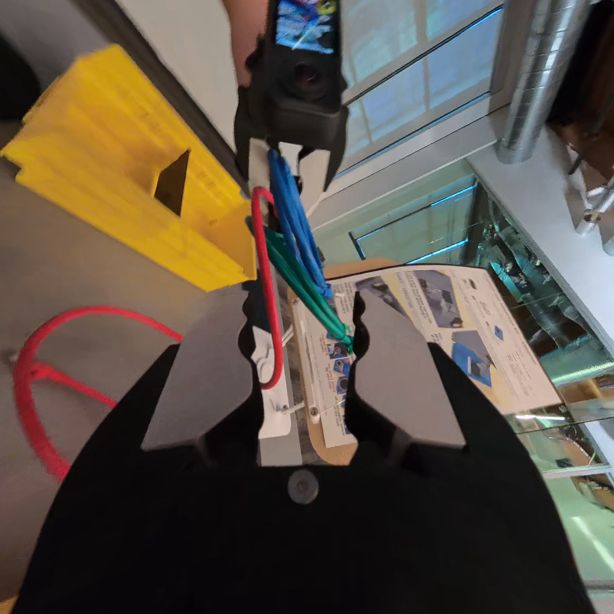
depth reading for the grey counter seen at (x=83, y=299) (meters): 0.28
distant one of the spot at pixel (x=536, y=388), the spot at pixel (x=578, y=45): spot at pixel (x=578, y=45)
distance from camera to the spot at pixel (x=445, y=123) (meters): 2.97
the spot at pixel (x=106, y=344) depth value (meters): 0.29
